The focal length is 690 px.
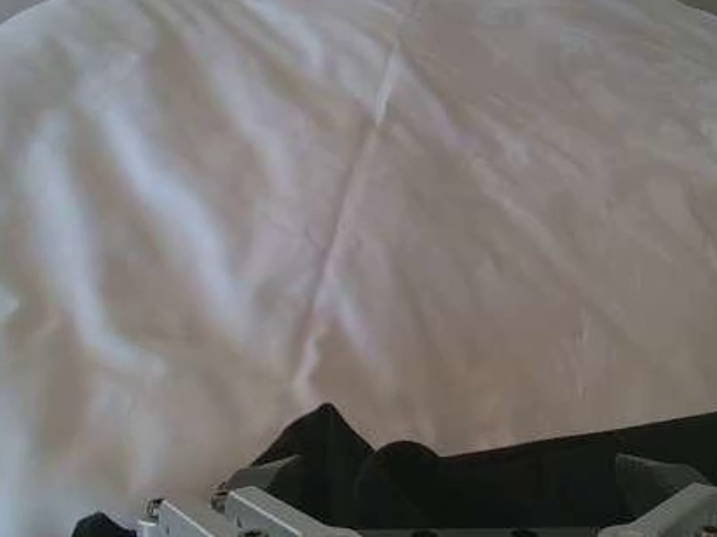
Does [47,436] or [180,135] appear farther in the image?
[180,135]

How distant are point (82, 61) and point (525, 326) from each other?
0.370m

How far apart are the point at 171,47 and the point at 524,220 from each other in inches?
12.48

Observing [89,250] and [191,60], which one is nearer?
[89,250]

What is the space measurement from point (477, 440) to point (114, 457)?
0.600 ft

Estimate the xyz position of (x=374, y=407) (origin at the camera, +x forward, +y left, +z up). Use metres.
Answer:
(0.360, -0.009, -0.073)

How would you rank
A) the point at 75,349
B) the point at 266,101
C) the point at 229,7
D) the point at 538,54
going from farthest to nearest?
the point at 538,54 > the point at 229,7 > the point at 266,101 > the point at 75,349

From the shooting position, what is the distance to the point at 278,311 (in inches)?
15.33

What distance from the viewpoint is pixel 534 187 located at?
1.901 ft

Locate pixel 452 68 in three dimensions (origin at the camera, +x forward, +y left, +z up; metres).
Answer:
(0.696, -0.096, 0.200)

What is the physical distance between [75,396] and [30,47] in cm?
31.5

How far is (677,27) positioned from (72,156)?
104.4cm

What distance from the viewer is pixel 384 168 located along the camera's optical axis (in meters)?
0.515

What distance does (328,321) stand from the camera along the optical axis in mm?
392

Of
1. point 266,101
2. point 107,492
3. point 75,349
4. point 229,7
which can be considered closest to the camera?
point 107,492

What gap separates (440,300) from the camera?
42.9 cm

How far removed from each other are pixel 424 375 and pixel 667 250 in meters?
0.301

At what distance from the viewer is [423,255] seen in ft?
1.474

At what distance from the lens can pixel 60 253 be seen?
1.267ft

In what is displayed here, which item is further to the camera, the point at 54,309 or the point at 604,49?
the point at 604,49

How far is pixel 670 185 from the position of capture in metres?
0.660

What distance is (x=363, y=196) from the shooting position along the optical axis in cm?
47.6

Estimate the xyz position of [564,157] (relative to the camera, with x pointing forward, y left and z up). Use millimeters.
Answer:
(637, -193, 104)
